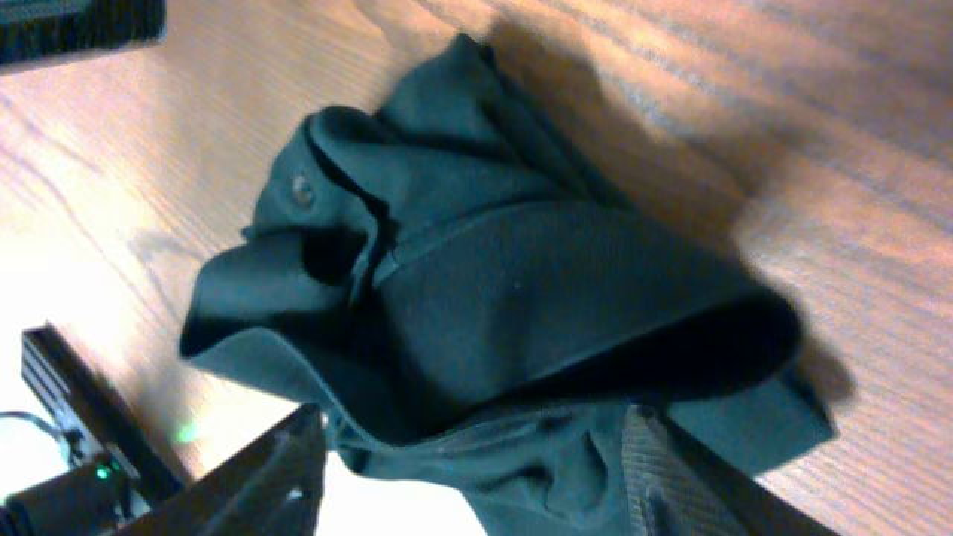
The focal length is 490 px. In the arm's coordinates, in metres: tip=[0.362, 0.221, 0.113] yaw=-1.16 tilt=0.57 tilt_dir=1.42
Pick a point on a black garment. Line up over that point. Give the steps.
Black garment: pixel (492, 268)
Where the gripper would land: (553, 370)
Offset right in the image ≈ -0.024 m
Offset up in the image ≈ 0.027 m
Image right, in the arm's axes = (cos(yaw), sin(yaw)) = (cos(-1.16), sin(-1.16)) = (0.399, -0.917)
Image up, in the arm's axes = (-sin(yaw), cos(yaw)) = (0.917, 0.399)
Move = offset right × image right + offset up × image up = -0.024 × (0.399, -0.917) + 0.027 × (0.917, 0.399) = (0.015, 0.033) m
Target = tip + move = (0.362, 0.221) + (0.015, 0.033) = (0.377, 0.254) m
Distance to move = √(0.015² + 0.033²) = 0.036 m
Lined up already (within 0.02 m)? 0.036 ≥ 0.02, so no
